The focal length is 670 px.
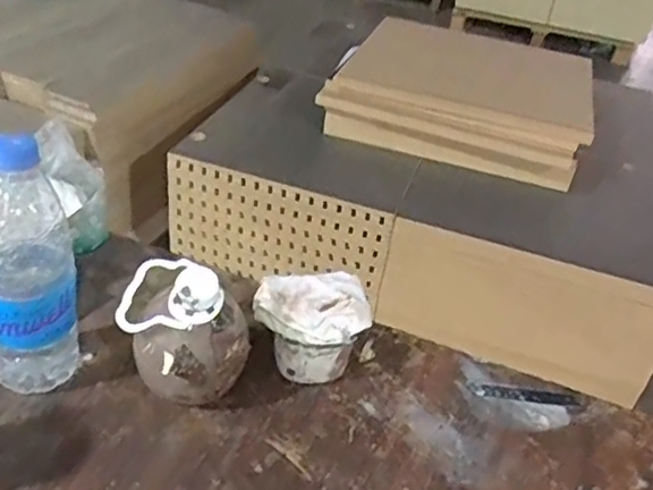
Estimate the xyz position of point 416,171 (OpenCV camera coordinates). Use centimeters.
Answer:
(21.2, -17.2, 158.2)

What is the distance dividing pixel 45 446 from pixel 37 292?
0.380 feet

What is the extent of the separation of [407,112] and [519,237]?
0.473m

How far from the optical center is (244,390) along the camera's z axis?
56.2 centimetres

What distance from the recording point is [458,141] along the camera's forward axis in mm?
1418

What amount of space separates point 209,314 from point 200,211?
988mm

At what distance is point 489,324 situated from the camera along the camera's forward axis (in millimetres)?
1408

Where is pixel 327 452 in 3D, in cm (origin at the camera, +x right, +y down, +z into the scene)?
(0.0, 16.3, 53.0)

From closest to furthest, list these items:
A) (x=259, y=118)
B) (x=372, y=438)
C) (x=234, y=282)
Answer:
(x=372, y=438) → (x=234, y=282) → (x=259, y=118)

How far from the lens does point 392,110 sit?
1.455 meters

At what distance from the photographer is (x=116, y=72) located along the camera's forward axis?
76.57 inches

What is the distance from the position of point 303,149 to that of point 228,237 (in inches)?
13.18

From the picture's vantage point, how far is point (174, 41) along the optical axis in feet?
6.307

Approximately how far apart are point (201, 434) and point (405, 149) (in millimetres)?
1086

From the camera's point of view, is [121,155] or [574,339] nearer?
[574,339]

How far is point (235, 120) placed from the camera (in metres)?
1.665

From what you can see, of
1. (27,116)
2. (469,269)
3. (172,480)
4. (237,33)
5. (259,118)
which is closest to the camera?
(172,480)

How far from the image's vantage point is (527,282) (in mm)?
1302

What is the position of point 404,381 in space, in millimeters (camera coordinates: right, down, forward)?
(70, 122, 603)

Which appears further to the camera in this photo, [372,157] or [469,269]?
[372,157]

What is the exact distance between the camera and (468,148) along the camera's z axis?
1430 millimetres

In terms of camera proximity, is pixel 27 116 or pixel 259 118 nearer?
pixel 27 116

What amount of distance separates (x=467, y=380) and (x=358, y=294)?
13.0 centimetres
